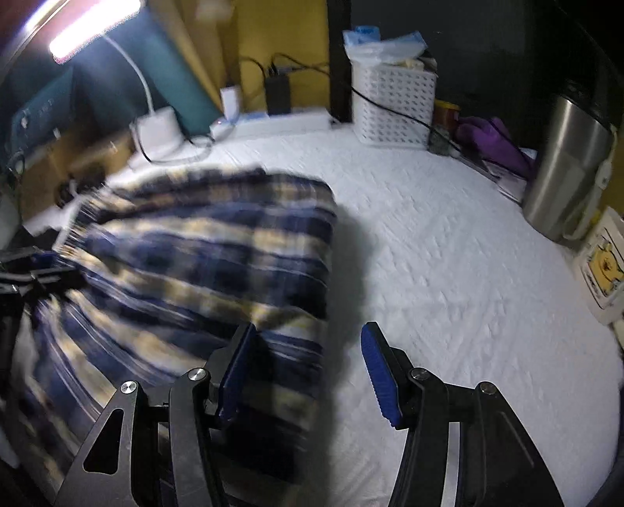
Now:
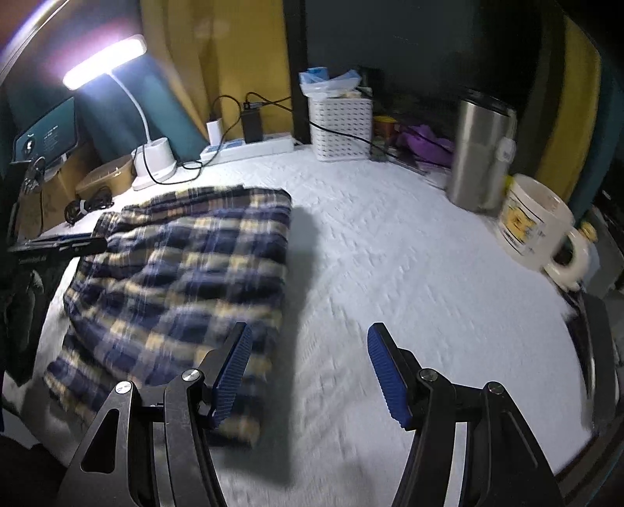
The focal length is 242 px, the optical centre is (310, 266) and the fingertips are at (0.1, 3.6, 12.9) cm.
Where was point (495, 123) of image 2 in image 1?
[594, 135]
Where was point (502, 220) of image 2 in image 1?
[588, 261]
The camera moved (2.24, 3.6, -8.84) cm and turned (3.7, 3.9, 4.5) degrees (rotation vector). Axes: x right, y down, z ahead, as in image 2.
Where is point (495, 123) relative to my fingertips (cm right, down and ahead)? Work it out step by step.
Same point in image 1: (594, 135)
Lens distortion: too large to triangulate
Depth by eye ≈ 16.0 cm
Right of the camera ≈ 19.1 cm
Down from the camera ≈ -14.7 cm
Offset = (right, down, depth) − fingertips = (19.1, -14.7, 16.0) − (0.1, 3.6, 12.9) = (19.0, -18.3, 3.1) cm
Would the fingertips close on that exact spot? no
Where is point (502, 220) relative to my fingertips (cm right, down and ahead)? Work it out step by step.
Same point in image 1: (588, 261)
Lens distortion: too large to triangulate
Depth by eye ≈ 20.7 cm
Right of the camera ≈ 21.9 cm
Down from the camera ≈ -5.2 cm
Offset = (right, down, depth) − fingertips = (21.9, -5.2, 20.7) − (0.1, 3.6, 12.9) = (21.8, -8.8, 7.8) cm
Would the fingertips close on that exact spot? no
